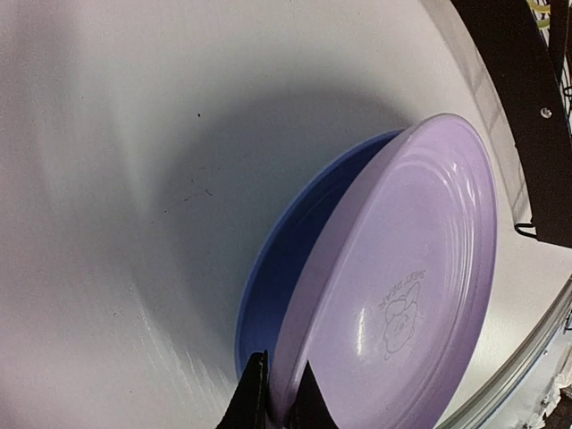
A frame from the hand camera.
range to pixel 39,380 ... 108 millimeters
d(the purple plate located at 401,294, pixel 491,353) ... 280 millimeters
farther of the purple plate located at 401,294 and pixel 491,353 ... Pixel 491,353
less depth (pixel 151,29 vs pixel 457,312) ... Pixel 151,29
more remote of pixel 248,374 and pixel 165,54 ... Pixel 165,54
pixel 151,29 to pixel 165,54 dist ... 14 millimeters
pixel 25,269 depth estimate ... 103 millimeters
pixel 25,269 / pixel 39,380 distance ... 64 millimeters
